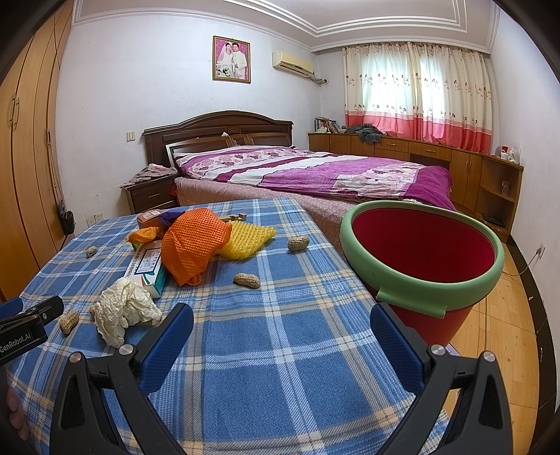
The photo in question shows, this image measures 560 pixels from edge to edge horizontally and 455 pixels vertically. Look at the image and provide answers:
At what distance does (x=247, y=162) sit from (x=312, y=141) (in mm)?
1964

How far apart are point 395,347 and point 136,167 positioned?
2.21 metres

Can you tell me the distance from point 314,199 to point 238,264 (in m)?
0.66

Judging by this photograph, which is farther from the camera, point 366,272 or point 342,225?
point 342,225

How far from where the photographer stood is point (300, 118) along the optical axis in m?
3.06

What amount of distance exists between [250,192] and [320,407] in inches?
40.48

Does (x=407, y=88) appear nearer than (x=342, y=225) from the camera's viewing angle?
No

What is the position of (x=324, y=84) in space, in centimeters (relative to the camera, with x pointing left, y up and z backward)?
(-78.1, 285.7, -302.7)

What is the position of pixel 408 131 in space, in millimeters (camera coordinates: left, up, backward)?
(-1883, 1647, -2439)

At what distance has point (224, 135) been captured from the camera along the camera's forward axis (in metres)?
2.13

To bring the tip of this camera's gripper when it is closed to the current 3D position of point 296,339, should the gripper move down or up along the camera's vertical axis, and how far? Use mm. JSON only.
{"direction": "down", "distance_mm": 37}

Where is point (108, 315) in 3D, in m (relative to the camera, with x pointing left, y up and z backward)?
(0.139, -0.058, -0.124)

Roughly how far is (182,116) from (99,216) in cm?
129.3

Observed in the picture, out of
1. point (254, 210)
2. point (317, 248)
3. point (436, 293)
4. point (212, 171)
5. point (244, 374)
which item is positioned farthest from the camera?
point (212, 171)

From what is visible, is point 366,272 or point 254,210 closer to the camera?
point 366,272

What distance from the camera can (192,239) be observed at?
0.21m

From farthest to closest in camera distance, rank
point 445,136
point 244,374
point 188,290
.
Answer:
point 445,136 > point 188,290 > point 244,374

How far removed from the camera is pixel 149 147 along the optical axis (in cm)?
161.4

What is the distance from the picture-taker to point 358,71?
2.47 metres

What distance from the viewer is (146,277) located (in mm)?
191

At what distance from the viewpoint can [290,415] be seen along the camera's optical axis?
97 millimetres

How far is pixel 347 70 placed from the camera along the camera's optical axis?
101.09 inches

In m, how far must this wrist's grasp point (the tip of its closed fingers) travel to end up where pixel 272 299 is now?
0.07

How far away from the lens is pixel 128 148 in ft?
4.86

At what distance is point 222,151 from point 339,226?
171.4cm

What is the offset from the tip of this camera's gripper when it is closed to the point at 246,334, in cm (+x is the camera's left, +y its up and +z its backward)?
(2.8, -3.5, -2.8)

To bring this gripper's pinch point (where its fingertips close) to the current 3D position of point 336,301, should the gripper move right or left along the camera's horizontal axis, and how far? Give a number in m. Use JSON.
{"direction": "right", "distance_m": 0.050}
